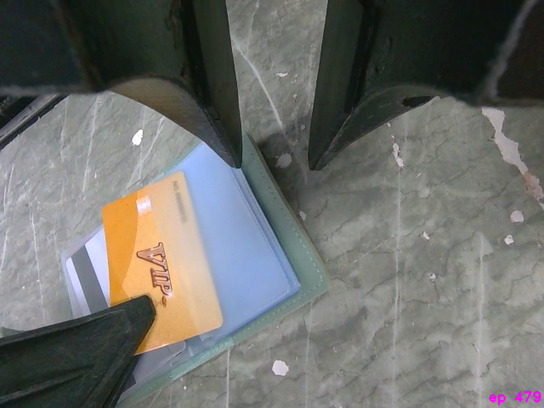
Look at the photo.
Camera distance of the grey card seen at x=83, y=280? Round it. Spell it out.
Nineteen centimetres.
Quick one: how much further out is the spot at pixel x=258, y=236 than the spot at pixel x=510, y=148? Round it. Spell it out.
Three centimetres.
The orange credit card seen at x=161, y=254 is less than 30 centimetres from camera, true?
Yep.
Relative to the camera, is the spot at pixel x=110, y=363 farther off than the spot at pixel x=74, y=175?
Nope.
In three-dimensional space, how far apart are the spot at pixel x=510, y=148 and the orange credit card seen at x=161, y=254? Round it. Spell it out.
Sixteen centimetres.
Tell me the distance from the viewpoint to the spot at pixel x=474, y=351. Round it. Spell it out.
Twelve centimetres.
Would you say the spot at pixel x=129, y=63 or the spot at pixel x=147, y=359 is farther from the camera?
The spot at pixel x=147, y=359.
